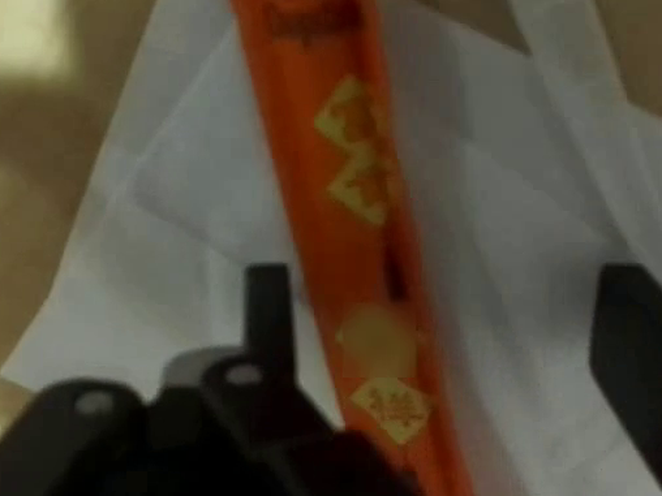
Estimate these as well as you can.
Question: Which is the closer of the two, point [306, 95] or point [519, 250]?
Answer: point [306, 95]

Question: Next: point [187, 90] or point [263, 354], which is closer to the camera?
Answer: point [263, 354]

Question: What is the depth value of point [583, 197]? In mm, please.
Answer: 170

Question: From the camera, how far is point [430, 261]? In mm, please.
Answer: 177

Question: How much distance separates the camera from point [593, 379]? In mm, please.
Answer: 174

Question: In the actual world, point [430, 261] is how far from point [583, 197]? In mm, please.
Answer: 29

